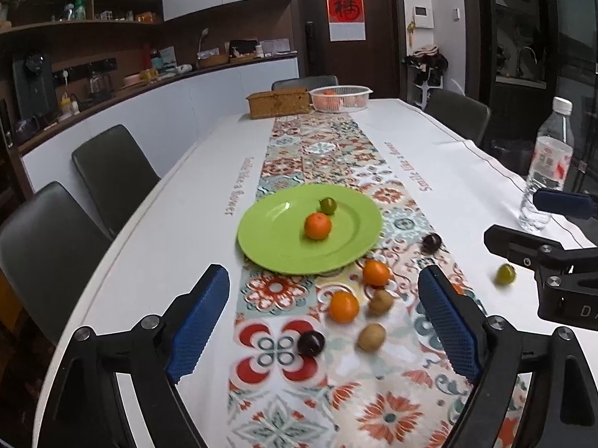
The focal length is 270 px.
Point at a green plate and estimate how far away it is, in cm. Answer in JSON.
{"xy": [279, 248], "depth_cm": 38.1}
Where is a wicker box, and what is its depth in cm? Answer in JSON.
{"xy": [279, 102], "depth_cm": 105.9}
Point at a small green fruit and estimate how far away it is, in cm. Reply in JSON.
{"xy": [328, 205], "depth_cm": 43.6}
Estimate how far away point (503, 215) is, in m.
0.404
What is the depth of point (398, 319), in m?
0.269
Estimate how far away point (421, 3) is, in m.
1.866
